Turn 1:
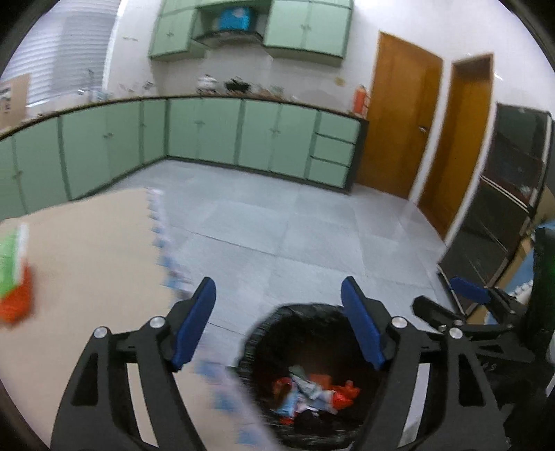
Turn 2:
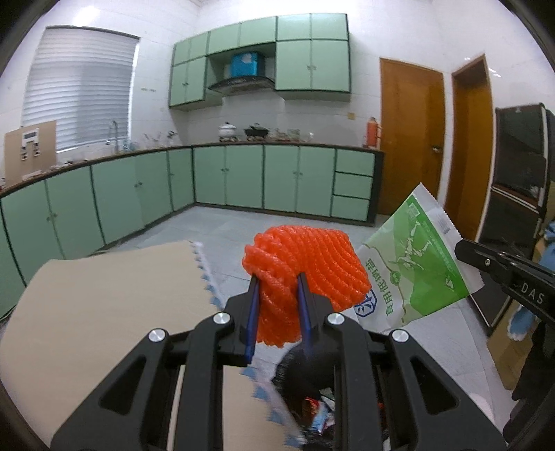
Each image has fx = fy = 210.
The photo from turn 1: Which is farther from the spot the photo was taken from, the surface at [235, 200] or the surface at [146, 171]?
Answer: The surface at [146, 171].
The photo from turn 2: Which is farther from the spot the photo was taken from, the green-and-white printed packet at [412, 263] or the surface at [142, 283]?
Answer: The surface at [142, 283].
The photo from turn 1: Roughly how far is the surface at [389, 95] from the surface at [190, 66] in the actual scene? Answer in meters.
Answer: Roughly 2.55 m.
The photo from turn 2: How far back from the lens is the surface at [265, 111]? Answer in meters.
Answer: Roughly 2.44 m.
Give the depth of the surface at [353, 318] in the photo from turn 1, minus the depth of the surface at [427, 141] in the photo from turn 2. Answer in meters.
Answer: -1.94 m.
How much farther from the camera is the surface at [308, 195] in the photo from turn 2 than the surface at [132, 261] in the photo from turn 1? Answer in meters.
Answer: 1.90 m.
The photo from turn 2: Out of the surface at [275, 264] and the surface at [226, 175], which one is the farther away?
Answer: The surface at [226, 175].
